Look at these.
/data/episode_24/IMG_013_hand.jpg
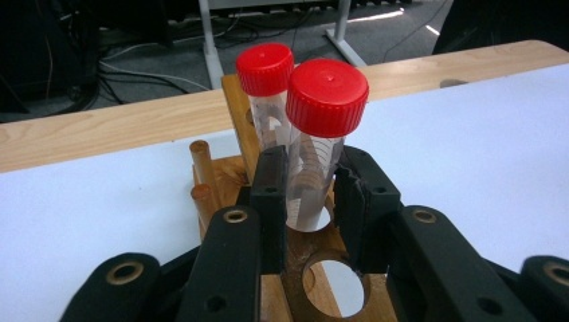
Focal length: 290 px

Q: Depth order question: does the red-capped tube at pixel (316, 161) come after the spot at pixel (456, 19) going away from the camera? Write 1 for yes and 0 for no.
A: 0
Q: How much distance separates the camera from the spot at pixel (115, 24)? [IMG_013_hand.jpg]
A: Measured from the camera, the spot at pixel (115, 24) is 1.521m away.
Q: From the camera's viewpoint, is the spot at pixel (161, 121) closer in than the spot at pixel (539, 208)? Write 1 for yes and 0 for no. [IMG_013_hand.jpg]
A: 0
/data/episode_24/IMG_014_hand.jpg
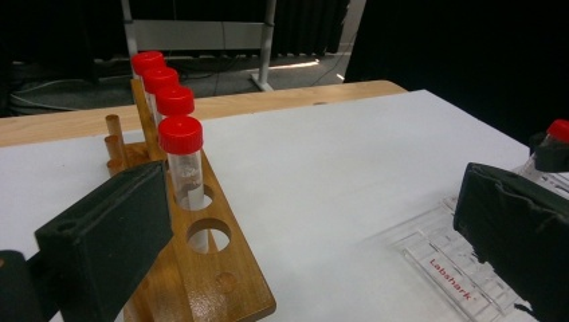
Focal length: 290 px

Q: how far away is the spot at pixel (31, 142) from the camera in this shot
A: Seen from the camera, the spot at pixel (31, 142) lies at a depth of 0.333m.
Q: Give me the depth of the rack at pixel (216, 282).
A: Seen from the camera, the rack at pixel (216, 282) lies at a depth of 0.131m.
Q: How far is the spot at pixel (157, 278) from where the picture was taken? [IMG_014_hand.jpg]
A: Judging by eye, the spot at pixel (157, 278) is 0.136m from the camera.
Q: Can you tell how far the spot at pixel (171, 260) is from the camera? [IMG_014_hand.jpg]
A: Along the camera's viewing axis, the spot at pixel (171, 260) is 0.144m out.
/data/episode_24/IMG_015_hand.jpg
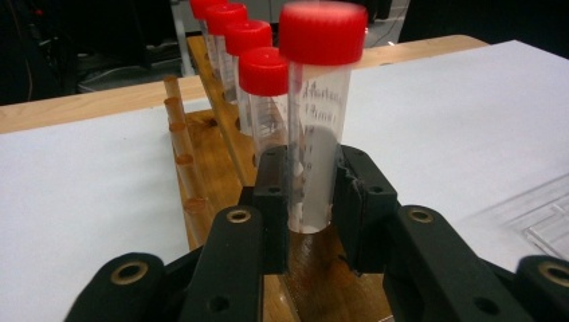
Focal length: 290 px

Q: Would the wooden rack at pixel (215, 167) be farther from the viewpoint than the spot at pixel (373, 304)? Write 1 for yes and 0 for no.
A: 1
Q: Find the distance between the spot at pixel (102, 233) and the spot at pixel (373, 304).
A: The Euclidean distance from the spot at pixel (102, 233) to the spot at pixel (373, 304) measures 0.193m.
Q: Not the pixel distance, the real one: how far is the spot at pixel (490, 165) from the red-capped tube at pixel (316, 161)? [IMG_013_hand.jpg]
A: Between the spot at pixel (490, 165) and the red-capped tube at pixel (316, 161), the distance is 0.247m.
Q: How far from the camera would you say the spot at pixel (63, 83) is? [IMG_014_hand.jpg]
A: From the lens, the spot at pixel (63, 83) is about 1.586m away.
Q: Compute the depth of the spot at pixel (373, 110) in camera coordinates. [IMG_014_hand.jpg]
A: From the lens, the spot at pixel (373, 110) is about 0.494m away.
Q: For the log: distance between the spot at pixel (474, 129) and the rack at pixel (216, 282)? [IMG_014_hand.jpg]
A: Measured point to point, the spot at pixel (474, 129) and the rack at pixel (216, 282) are 0.524m apart.
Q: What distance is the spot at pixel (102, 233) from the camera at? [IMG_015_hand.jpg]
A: Measured from the camera, the spot at pixel (102, 233) is 0.198m away.
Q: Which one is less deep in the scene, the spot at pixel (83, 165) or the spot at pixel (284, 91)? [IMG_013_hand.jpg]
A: Of the spot at pixel (83, 165) and the spot at pixel (284, 91), the shallower in depth is the spot at pixel (284, 91).
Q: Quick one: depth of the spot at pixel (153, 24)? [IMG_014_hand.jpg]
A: The spot at pixel (153, 24) is at a depth of 1.463m.
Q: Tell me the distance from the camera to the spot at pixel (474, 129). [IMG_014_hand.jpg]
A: The depth of the spot at pixel (474, 129) is 0.499m.
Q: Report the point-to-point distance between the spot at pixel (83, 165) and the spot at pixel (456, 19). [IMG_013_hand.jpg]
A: The spot at pixel (83, 165) and the spot at pixel (456, 19) sit about 1.498m from each other.
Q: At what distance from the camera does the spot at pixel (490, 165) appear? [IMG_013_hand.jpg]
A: The spot at pixel (490, 165) has a depth from the camera of 0.255m.
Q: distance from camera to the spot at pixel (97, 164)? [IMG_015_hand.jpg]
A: The distance from the camera to the spot at pixel (97, 164) is 0.247m.
